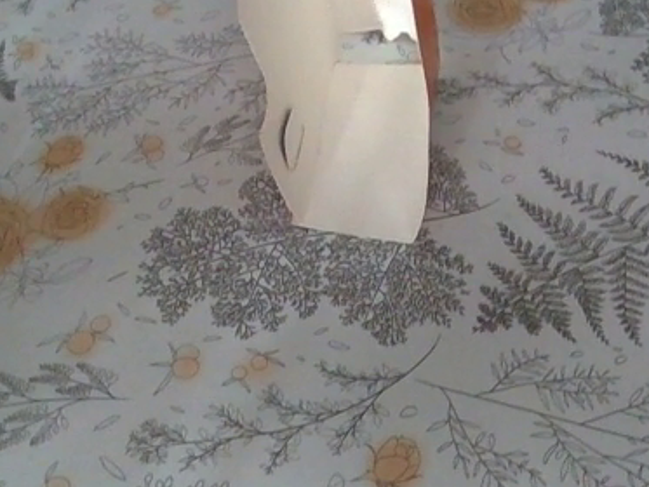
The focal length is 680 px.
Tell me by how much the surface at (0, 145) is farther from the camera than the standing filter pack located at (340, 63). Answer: roughly 3.9in
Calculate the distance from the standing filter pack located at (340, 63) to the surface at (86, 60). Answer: roughly 7.5in
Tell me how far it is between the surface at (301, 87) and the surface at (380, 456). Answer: roughly 5.6in
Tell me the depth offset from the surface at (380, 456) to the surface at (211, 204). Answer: roughly 2.5in
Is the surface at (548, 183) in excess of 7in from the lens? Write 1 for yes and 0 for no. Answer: 1
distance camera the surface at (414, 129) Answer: roughly 10.1in
